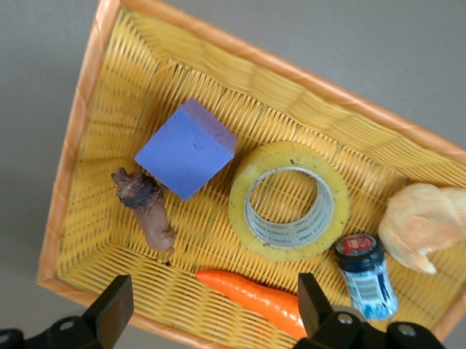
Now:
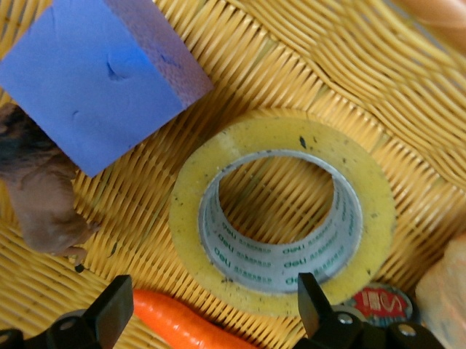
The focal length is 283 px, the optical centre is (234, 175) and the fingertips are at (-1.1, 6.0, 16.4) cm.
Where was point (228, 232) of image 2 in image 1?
[259, 220]
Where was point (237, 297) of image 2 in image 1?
[273, 253]
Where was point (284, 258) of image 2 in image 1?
[295, 228]
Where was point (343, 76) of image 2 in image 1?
[307, 121]
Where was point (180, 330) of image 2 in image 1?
[240, 289]
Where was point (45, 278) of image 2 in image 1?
[147, 273]
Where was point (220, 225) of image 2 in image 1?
[254, 216]
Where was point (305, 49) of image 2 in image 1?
[283, 109]
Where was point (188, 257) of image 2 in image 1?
[242, 235]
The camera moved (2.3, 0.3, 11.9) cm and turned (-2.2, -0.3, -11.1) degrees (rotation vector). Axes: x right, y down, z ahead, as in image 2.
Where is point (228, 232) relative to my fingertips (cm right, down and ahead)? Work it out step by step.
Same point in image 1: (259, 220)
Lens distortion: small
Corrected for the turn = (259, 220) rotated by (2.2, 0.3, 11.1) degrees = (252, 213)
Disparity in x = 252 − 228 = 24 px
Pixels from centre = 252 − 234 = 18 px
Depth = (focal length × move right − pixels from centre × move ahead) / disparity = (283 × 2.3 − 18 × 11.9) / 24 = (650.9 − 214.2) / 24 = 436.7 / 24 = 18.2 cm
Right of the camera = (x − centre x) × depth / focal length = (228 − 234) × 18.2 / 283 = -0.4 cm
Down from the camera = (y − centre y) × depth / focal length = (232 − 175) × 18.2 / 283 = 3.7 cm
Offset = (right, down, depth) − fingertips = (-0.4, 3.7, 18.2) − (-1.1, 6.0, 16.4) = (0.7, -2.3, 1.8) cm
Between the fingers? no
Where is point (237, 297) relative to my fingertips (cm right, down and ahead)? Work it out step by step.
Same point in image 1: (273, 253)
Lens distortion: small
Corrected for the turn = (273, 253) rotated by (2.2, 0.3, 11.1) degrees = (260, 248)
Disparity in y = 248 − 297 = -49 px
Pixels from centre = 248 − 175 = 73 px
Depth = (focal length × move down − pixels from centre × move ahead) / disparity = (283 × 0.3 − 73 × 11.9) / (-49) = (84.9 − 868.7) / (-49) = -783.8 / (-49) = 16.0 cm
Right of the camera = (x − centre x) × depth / focal length = (237 − 234) × 16.0 / 283 = 0.2 cm
Down from the camera = (y − centre y) × depth / focal length = (297 − 175) × 16.0 / 283 = 6.9 cm
Offset = (right, down, depth) − fingertips = (0.2, 6.9, 16.0) − (-1.1, 6.0, 16.4) = (1.3, 0.9, -0.4) cm
Between the fingers? yes
